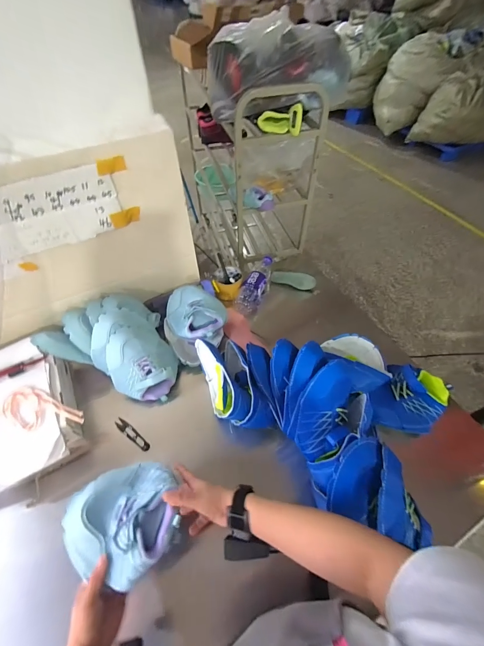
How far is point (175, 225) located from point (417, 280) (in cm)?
191.5

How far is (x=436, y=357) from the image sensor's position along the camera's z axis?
64.15 inches

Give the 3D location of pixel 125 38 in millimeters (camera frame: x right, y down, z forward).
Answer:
(-187, -456, 463)

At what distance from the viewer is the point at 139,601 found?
48.2 cm

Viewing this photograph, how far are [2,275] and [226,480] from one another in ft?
2.397

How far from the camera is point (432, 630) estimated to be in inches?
8.11

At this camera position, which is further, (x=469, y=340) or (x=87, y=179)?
(x=469, y=340)

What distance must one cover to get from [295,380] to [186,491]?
26.8cm

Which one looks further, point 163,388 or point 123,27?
point 163,388

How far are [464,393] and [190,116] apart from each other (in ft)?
7.401

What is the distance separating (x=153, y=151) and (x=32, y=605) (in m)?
1.362

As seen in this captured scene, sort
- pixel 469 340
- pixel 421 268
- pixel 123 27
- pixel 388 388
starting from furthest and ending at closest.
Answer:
pixel 421 268
pixel 469 340
pixel 388 388
pixel 123 27

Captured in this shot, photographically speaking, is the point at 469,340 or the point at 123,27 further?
the point at 469,340

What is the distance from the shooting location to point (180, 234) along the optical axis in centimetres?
73.1

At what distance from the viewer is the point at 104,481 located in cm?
49.6

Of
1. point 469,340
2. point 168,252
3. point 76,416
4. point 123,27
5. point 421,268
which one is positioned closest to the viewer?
point 123,27

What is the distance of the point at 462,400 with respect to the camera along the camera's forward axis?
1544 millimetres

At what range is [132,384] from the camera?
667mm

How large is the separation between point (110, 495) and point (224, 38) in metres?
1.070

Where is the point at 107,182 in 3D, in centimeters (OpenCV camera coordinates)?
(-26.0, -27.1, 55.6)

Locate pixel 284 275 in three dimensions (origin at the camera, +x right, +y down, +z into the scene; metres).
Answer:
(0.131, -0.147, 0.892)

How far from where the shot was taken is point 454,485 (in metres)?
0.808

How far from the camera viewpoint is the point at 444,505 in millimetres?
866
